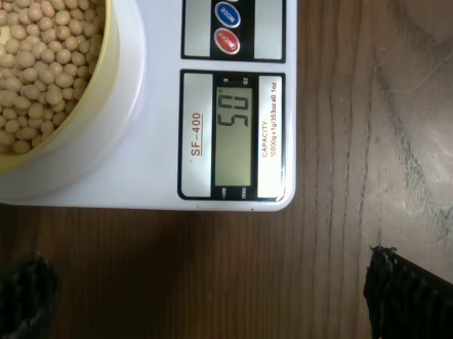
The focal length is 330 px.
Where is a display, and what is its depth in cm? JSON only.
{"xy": [234, 107], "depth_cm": 17.6}
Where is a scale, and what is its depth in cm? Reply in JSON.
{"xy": [186, 147], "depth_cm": 17.4}
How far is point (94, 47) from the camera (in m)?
0.15
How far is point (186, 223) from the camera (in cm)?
19.1
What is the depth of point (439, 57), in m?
0.19
